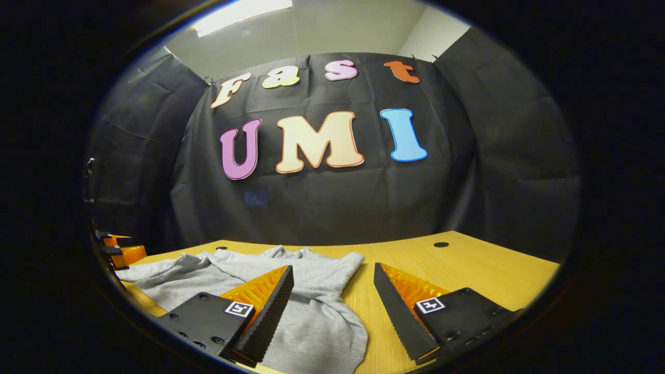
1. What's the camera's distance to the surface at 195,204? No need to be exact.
~30 inches.
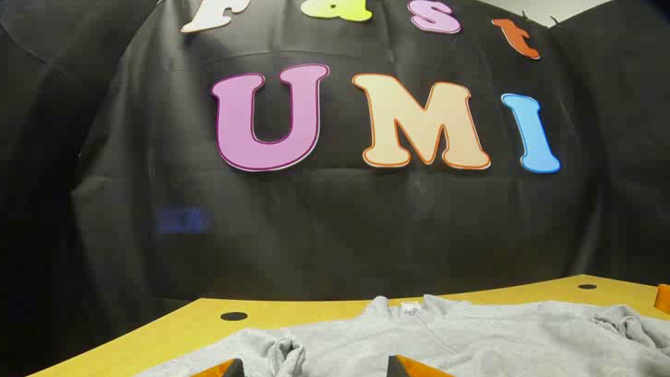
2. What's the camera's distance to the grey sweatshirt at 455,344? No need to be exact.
~11 inches.
